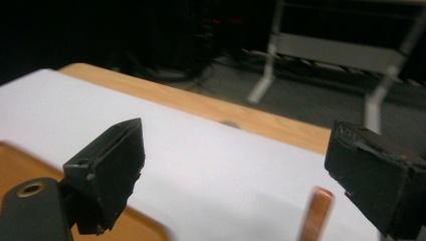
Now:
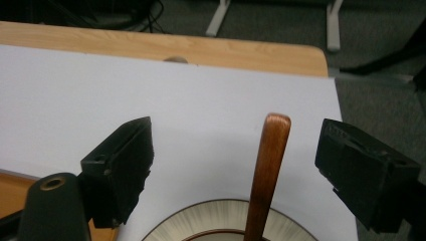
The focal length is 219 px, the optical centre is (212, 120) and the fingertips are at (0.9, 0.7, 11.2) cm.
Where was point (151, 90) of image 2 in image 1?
[207, 145]
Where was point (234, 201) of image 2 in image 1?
out of view
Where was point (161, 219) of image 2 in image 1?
out of view
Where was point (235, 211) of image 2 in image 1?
out of view
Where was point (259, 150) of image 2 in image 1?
[305, 214]
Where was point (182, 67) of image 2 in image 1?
[235, 131]
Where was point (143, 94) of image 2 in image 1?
[200, 147]
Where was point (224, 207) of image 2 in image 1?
out of view
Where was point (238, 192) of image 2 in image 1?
out of view
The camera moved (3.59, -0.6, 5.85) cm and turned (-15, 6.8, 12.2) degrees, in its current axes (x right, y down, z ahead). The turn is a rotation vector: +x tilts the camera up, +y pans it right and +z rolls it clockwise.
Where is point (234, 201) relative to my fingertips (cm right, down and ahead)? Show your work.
Same point in image 1: out of view, so can't triangulate
Depth ≈ 19.2 cm
Right of the camera = (x - centre x) * depth / focal length = (234 - 212) * 19.2 / 219 = 1.9 cm
Down from the camera = (y - centre y) * depth / focal length = (201 - 120) * 19.2 / 219 = 7.1 cm
Offset = (right, down, depth) - fingertips = (1.9, 7.1, 19.2) - (0.9, 0.7, 11.2) = (1.0, 6.4, 8.0) cm
Between the fingers? no
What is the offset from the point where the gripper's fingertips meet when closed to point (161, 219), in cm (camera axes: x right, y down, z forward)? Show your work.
Same point in image 1: out of view, so can't triangulate
Depth ≈ 21.4 cm
Right of the camera = (x - centre x) * depth / focal length = (161 - 212) * 21.4 / 219 = -5.0 cm
Down from the camera = (y - centre y) * depth / focal length = (219 - 120) * 21.4 / 219 = 9.7 cm
Offset = (right, down, depth) - fingertips = (-5.0, 9.7, 21.4) - (0.9, 0.7, 11.2) = (-5.9, 9.0, 10.2) cm
Between the fingers? no
